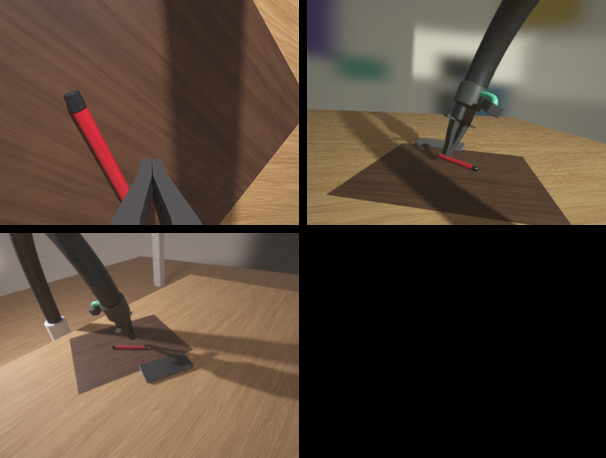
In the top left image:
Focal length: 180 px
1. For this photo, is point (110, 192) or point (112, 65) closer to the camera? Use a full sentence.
Of point (110, 192) and point (112, 65), nearest the camera position is point (112, 65).
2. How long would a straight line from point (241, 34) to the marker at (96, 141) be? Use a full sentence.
The Euclidean distance from point (241, 34) to the marker at (96, 141) measures 6.2 inches.
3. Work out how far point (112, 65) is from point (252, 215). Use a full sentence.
A string stretched from point (112, 65) to point (252, 215) would measure 11.3 inches.
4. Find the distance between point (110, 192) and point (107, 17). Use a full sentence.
From point (110, 192) to point (107, 17) it is 5.6 inches.
